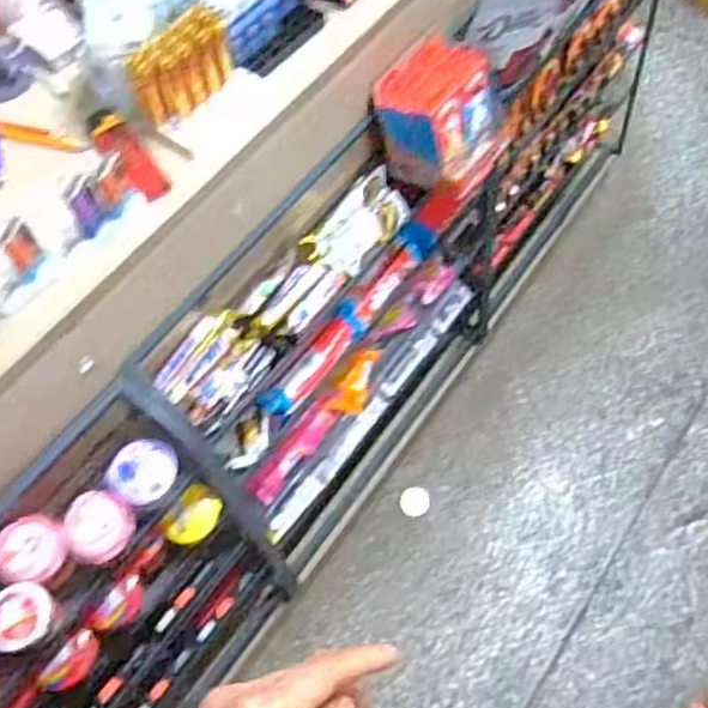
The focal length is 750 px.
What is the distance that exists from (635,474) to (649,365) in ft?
0.84

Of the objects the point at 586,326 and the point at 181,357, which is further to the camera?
the point at 586,326

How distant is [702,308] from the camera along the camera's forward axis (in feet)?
5.51

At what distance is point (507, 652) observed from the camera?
4.447 ft

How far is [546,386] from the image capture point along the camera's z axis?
159.0 cm

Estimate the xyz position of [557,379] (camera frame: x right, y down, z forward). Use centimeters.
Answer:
(42.6, 5.0, 160.5)

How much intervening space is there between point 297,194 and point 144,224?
0.23 metres

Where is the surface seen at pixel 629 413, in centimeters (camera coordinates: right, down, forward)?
(55.8, 11.9, 156.2)

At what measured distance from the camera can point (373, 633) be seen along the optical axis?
1365mm

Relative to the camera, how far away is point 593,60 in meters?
1.30

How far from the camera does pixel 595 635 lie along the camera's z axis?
1358 mm

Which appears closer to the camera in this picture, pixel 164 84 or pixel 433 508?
pixel 164 84

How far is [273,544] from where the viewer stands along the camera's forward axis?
115.4 cm

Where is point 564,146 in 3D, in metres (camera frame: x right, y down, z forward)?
(0.399, -0.396, 1.422)

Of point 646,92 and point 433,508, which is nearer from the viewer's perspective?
point 433,508

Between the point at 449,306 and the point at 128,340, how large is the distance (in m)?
0.71

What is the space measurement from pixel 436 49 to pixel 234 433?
545 mm

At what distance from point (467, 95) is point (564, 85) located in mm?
433

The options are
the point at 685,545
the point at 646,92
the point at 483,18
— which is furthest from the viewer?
the point at 646,92

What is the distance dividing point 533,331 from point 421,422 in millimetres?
350

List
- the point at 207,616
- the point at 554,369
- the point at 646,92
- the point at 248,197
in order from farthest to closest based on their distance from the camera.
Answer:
the point at 646,92 > the point at 554,369 > the point at 207,616 > the point at 248,197

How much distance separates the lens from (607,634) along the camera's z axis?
1.36 m

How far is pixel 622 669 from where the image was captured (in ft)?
4.37
